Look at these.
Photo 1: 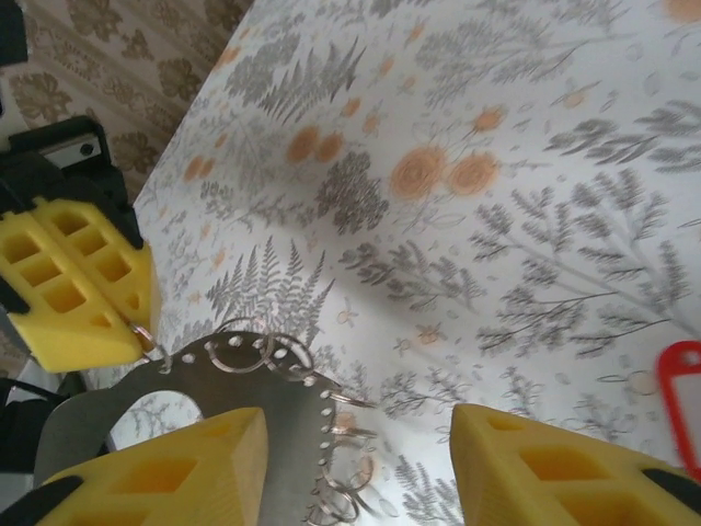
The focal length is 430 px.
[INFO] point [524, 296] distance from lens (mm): 201
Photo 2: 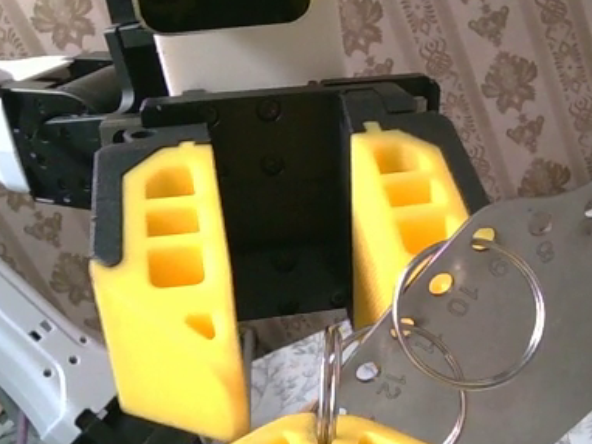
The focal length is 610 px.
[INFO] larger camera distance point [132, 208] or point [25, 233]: point [25, 233]
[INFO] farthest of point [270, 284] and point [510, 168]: point [510, 168]
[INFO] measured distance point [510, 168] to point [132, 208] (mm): 669
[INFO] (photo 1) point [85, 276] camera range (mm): 151
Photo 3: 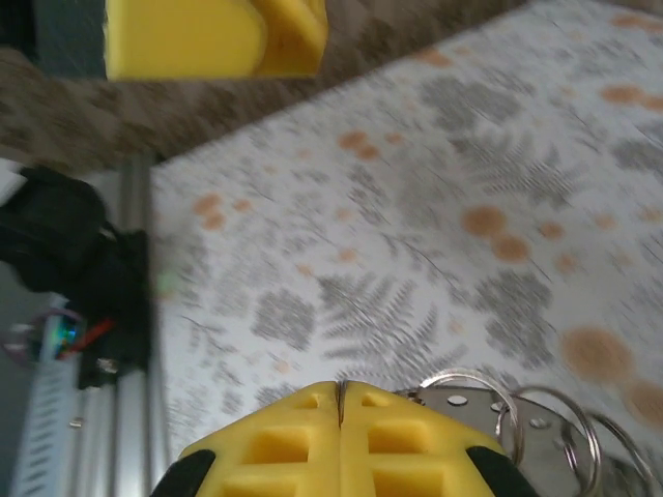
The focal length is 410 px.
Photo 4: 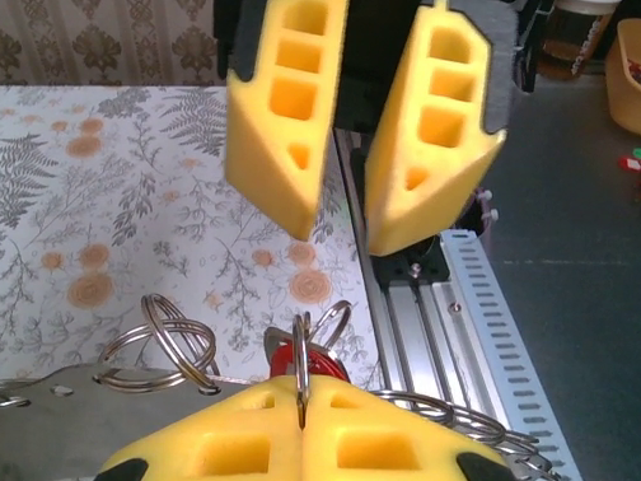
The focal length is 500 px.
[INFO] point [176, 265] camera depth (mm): 472
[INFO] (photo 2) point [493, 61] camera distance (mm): 684
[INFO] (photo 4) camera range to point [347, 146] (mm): 606
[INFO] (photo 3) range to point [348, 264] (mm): 384
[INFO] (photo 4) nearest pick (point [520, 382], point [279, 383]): point [279, 383]
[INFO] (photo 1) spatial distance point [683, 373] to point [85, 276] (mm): 215
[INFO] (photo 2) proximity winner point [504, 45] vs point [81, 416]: point [81, 416]
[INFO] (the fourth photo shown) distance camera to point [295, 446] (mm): 68
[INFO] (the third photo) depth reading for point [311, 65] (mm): 128
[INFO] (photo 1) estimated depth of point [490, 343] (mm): 202
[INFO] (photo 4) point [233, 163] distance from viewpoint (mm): 124
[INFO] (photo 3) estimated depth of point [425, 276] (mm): 353
